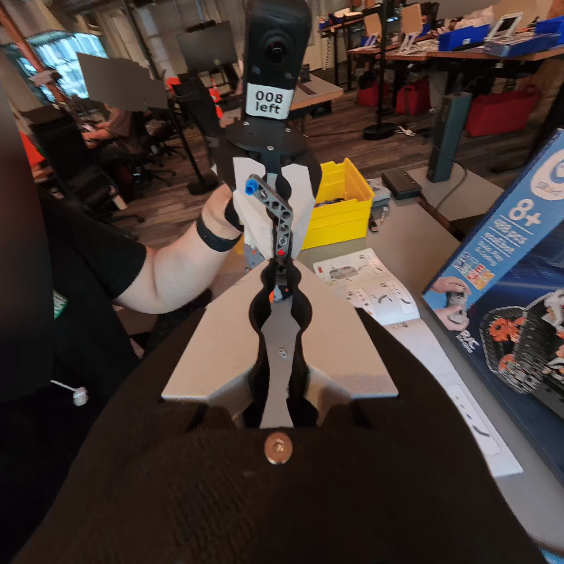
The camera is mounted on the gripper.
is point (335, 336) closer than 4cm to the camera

No

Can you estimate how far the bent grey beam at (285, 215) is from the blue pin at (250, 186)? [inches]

Approx. 0.9in

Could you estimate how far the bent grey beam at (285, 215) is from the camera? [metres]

Approx. 0.131m

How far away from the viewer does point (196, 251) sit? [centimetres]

Approx. 37.9cm

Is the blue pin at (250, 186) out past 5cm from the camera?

Yes

